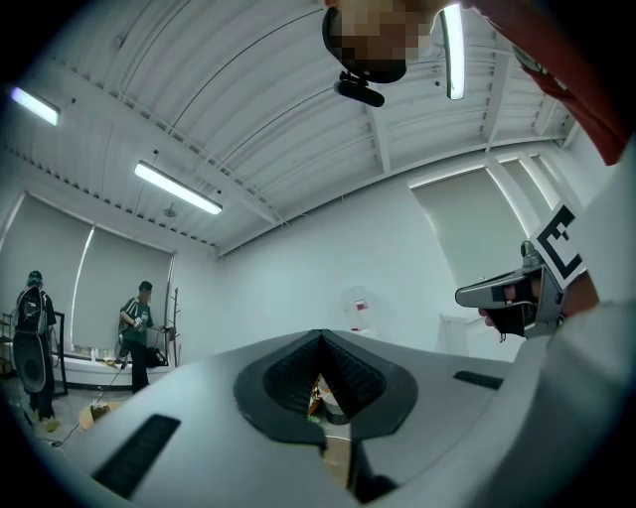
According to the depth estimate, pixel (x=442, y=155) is 5.1 feet from the camera.
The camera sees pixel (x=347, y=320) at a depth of 5.8 feet.
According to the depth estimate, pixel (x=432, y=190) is 5.9 feet from the camera.
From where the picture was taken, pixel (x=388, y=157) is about 5.5 feet away.
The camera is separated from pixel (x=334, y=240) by 7.1 feet.
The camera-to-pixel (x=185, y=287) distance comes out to 8.2 feet.
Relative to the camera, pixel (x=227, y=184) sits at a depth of 5.7 feet.
